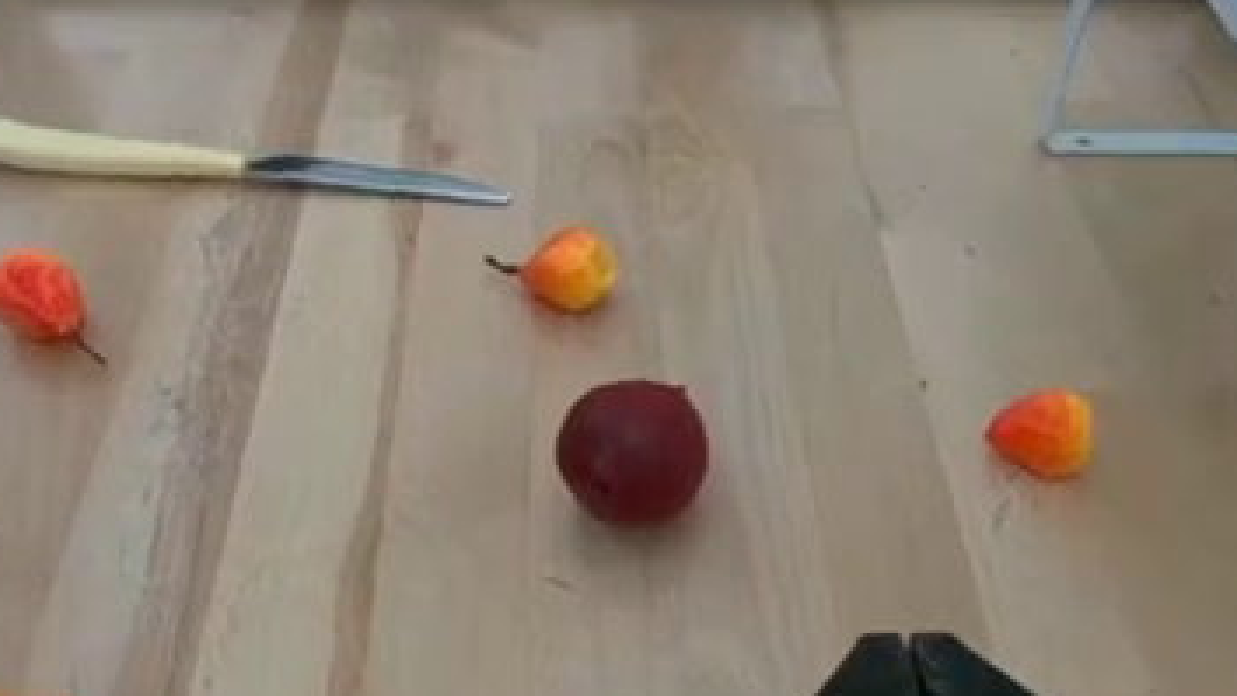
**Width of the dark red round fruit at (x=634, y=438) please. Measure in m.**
0.046 metres

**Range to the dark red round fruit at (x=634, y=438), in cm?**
34.2 centimetres

